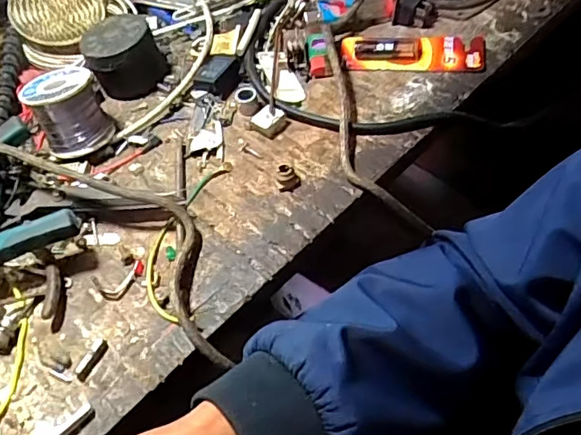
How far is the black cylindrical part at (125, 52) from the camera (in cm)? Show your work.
Endpoints: (104, 19), (144, 97)
True size ≈ 7.3 cm
Apparent size = √((144 - 104)² + (97 - 19)²) = 88 px
Focal length ≈ 530 px
Depth = focal length · true size / apparent size = 530 · 7.3 / 88 = 44.0 cm
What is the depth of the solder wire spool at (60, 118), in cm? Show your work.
Endpoints: (47, 71), (89, 154)
True size ≈ 7.0 cm
Apparent size = √((89 - 47)² + (154 - 71)²) = 93 px
Depth = focal length · true size / apparent size = 530 · 7.0 / 93 = 39.9 cm
